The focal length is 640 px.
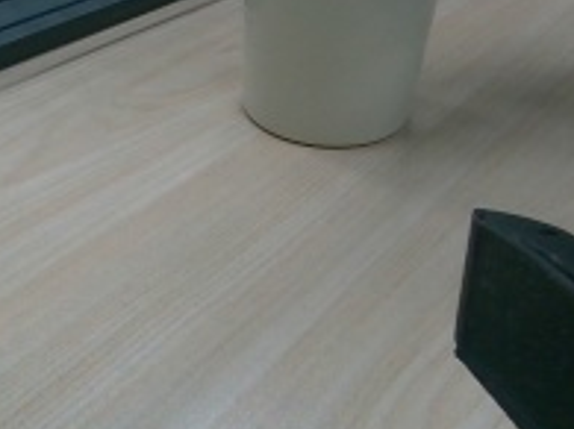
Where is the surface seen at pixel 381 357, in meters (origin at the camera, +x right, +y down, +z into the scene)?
(0.026, 0.041, 0.191)

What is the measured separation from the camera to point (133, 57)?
0.340 meters

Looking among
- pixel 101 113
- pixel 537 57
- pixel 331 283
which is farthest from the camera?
pixel 537 57

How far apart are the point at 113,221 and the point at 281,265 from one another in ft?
0.207

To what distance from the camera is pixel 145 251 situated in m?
0.216

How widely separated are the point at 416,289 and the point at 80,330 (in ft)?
0.351

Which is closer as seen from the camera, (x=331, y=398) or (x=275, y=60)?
(x=331, y=398)

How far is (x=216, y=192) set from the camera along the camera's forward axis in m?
0.247

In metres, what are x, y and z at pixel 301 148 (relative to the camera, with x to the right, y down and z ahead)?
(0.005, -0.029, 0.280)

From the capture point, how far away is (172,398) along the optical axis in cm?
17.1

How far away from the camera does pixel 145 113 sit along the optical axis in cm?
29.2

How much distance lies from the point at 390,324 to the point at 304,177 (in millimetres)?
80

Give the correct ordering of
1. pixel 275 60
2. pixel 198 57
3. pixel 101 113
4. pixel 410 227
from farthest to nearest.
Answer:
pixel 198 57
pixel 101 113
pixel 275 60
pixel 410 227

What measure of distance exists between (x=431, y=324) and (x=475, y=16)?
0.276 metres

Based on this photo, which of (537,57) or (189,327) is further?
(537,57)

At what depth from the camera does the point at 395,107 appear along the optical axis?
0.929 feet

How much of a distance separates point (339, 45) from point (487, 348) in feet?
0.573

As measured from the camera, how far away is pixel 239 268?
214mm

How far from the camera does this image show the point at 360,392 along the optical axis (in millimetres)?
180

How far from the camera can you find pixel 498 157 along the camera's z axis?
28.6cm

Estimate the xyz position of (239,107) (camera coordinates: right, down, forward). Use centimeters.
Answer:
(-2.3, -5.1, 30.4)

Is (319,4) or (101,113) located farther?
(101,113)

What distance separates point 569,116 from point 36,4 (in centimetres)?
28.0
